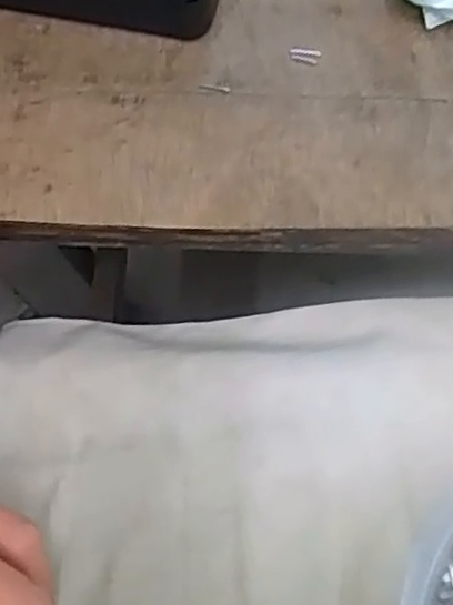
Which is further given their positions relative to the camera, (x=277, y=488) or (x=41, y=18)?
(x=41, y=18)

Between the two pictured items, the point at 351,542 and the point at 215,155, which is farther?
the point at 215,155

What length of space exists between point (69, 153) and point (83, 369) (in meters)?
0.077

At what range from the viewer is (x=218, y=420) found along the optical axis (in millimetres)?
264

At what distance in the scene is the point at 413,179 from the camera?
264 millimetres

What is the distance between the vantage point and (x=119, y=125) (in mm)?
272

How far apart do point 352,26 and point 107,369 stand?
0.521ft

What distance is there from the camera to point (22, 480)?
250 mm

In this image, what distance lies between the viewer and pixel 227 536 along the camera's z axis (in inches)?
9.66

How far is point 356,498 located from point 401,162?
117 millimetres

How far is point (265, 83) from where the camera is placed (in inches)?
10.93

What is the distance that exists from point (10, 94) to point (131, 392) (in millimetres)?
116

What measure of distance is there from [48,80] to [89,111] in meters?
0.020

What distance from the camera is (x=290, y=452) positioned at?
256 mm

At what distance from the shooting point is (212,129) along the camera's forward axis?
0.273 metres

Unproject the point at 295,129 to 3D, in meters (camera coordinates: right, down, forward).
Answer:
(0.025, -0.062, 0.271)

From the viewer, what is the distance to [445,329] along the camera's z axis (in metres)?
0.280

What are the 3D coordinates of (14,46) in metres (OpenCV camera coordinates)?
(-0.079, -0.095, 0.286)

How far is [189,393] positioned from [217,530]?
0.049 meters

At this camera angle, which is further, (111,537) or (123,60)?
(123,60)

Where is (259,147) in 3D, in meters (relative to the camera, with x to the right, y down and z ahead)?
(0.012, -0.055, 0.271)
